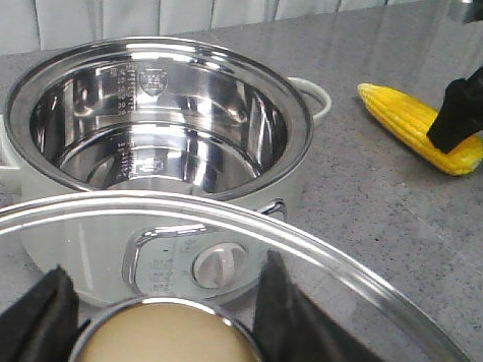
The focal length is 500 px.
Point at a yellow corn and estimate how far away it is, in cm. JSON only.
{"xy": [403, 113], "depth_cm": 59.4}
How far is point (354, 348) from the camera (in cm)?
8.5
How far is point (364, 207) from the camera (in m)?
0.515
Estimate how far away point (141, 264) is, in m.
0.313
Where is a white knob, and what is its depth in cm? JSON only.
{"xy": [220, 264], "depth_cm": 33.3}
